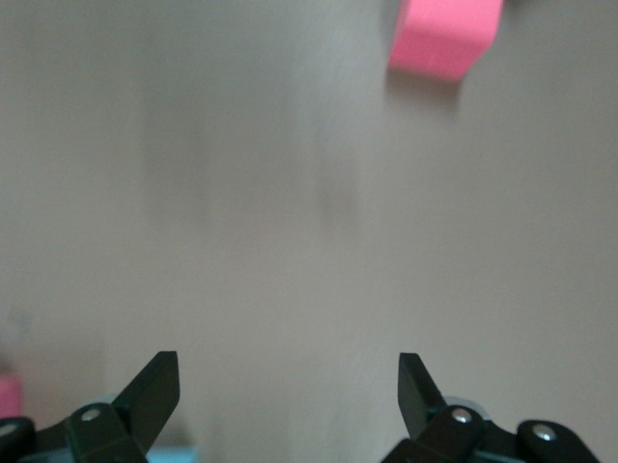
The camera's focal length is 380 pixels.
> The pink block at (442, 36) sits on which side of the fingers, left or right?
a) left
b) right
b
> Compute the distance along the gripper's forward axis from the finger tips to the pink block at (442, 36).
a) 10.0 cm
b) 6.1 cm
a
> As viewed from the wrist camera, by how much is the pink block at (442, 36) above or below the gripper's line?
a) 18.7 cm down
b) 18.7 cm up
b
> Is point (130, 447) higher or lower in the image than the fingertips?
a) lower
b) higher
a
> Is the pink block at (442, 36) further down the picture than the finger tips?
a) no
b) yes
a
